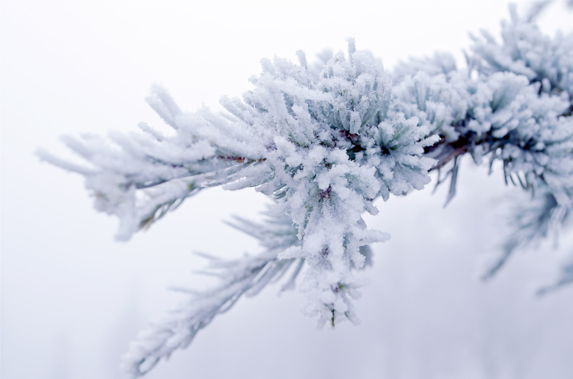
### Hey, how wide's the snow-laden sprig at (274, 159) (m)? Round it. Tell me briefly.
I'd put it at 0.11 m.

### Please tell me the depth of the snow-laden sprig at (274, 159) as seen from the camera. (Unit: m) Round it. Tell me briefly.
About 0.16 m.

